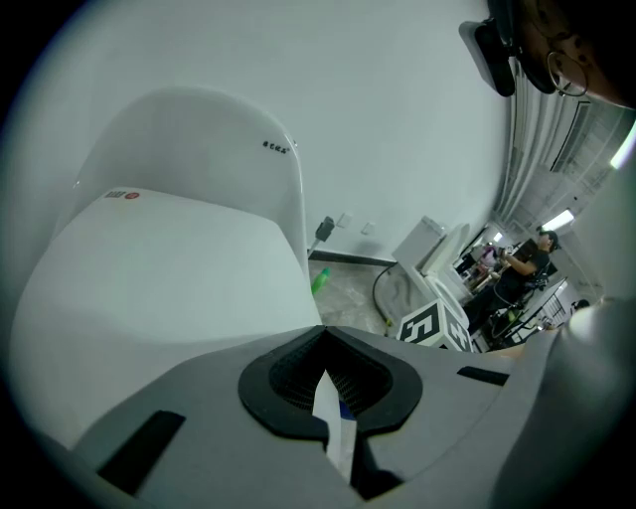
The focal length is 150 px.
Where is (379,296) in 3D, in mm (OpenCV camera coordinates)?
(468, 357, 1148)

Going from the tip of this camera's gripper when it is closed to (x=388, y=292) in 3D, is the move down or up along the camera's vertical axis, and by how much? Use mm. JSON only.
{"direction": "down", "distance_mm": 266}

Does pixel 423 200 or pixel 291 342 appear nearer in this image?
pixel 291 342

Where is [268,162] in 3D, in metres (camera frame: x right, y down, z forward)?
(-0.098, -0.169, 0.247)

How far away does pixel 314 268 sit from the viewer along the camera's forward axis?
1009 millimetres

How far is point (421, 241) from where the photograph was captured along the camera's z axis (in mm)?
839

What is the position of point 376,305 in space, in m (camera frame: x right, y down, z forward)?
(0.426, 0.412, 1.095)

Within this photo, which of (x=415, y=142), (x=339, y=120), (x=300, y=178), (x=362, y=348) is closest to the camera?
(x=362, y=348)

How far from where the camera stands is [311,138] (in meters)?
0.518

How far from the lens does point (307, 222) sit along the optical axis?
2.702 ft

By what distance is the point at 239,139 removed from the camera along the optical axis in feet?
0.683

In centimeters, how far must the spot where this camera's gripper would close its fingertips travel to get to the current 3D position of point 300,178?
26.5

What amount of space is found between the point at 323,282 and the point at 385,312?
693 millimetres

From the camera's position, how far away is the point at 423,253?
825 millimetres

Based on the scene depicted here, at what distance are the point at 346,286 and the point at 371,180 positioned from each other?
0.720 meters

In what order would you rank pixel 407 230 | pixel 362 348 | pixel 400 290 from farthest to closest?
pixel 407 230, pixel 400 290, pixel 362 348

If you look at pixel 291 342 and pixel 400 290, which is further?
pixel 400 290

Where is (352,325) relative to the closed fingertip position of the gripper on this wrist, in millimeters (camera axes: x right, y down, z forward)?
(176, 379, 721)

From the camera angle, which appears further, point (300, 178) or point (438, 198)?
point (438, 198)

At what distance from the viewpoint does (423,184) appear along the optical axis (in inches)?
38.24

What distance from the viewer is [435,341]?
0.096 m

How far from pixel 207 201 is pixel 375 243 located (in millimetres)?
1226

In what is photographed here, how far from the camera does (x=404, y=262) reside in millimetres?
917

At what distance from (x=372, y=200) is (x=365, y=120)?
468mm

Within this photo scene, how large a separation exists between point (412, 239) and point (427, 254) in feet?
0.447

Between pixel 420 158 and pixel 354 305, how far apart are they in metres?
1.085

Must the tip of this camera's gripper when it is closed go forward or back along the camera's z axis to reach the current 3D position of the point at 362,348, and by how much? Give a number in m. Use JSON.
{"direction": "back", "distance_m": 0.040}
